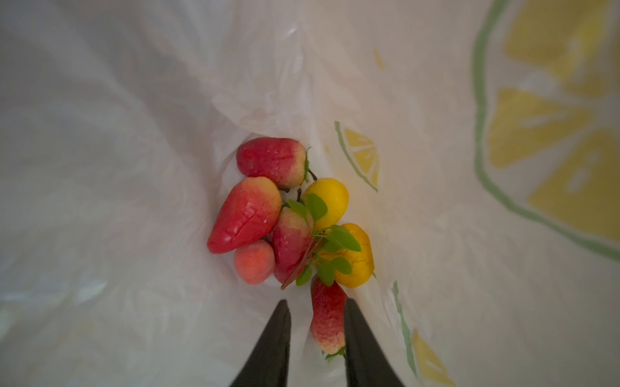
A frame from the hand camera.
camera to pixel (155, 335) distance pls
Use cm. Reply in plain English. From the look of it, pixel (155, 335) is 16.7 cm from the camera.
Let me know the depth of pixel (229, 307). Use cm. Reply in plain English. The image puts pixel (229, 307) at a depth of 20.3 cm.
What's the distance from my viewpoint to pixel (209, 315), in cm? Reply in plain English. Pixel (209, 315) has a depth from the camera of 19.2 cm.
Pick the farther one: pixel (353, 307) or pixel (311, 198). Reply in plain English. From the camera's viewpoint, the farther of pixel (353, 307) and pixel (311, 198) is pixel (311, 198).
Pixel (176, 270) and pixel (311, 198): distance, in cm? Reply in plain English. The distance from pixel (176, 270) to pixel (311, 198) is 13.3 cm.
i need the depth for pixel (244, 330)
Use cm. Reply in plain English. The depth of pixel (244, 330) is 20.8 cm.
